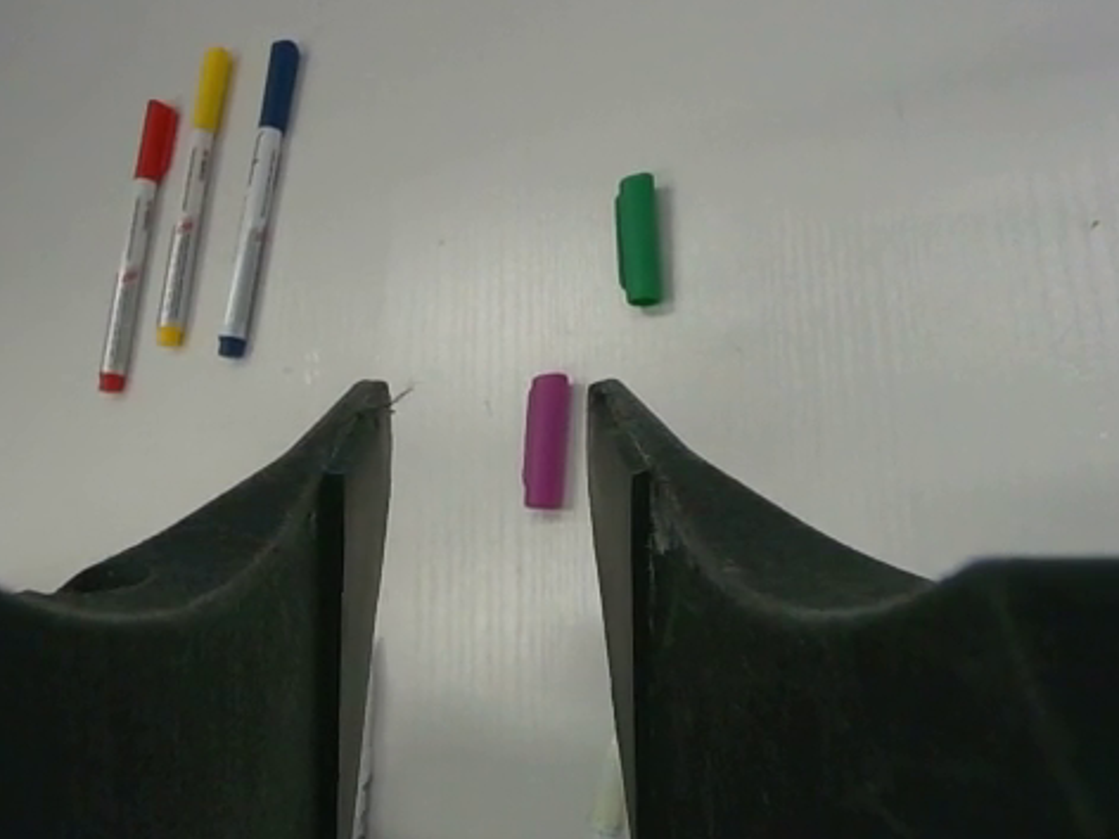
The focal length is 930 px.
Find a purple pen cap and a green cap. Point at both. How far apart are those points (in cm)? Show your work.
Purple pen cap: pixel (548, 439), depth ~ 28.9 cm
Green cap: pixel (638, 240), depth ~ 29.2 cm
Offset across the image ~ 6.8 cm
Depth offset = 29.2 - 28.9 = 0.3 cm
Distance = sqrt(offset across the image**2 + depth offset**2) = sqrt(6.8**2 + 0.3**2) = 6.8 cm
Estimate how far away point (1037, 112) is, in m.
0.251
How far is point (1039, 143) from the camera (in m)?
0.249
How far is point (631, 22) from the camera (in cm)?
32.8
